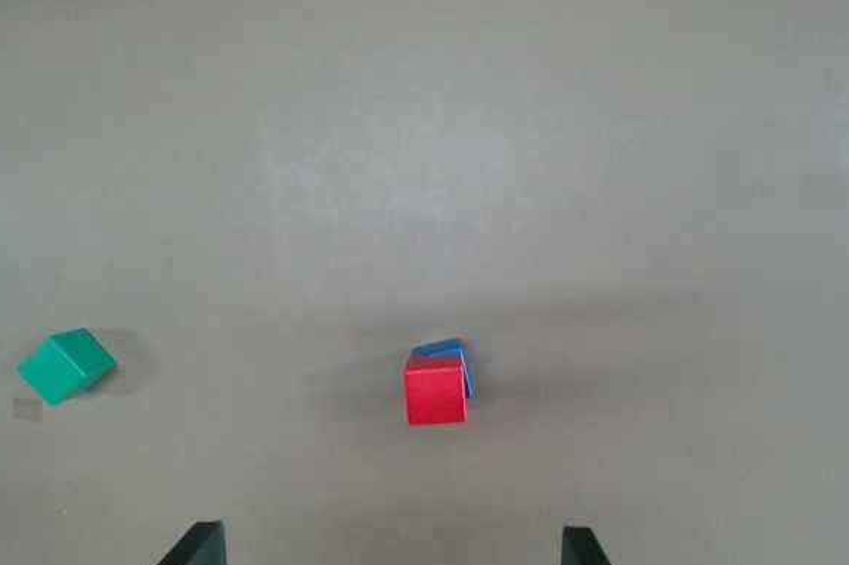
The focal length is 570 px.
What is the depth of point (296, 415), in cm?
57.6
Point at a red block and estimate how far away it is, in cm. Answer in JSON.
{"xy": [434, 388], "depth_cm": 46.9}
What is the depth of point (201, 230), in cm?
54.7
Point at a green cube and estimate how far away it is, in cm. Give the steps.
Location: (65, 366)
Opposite edges: (44, 341), (87, 389)
Size in pixels = √((87 - 44)² + (389 - 341)²) = 64 px
Physical size ≈ 5.8 cm
Distance = focal length × physical size / size in pixels = 570 × 5.8 / 64 = 51.7 cm
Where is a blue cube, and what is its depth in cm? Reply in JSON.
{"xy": [454, 348], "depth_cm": 52.0}
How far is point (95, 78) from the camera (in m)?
0.525
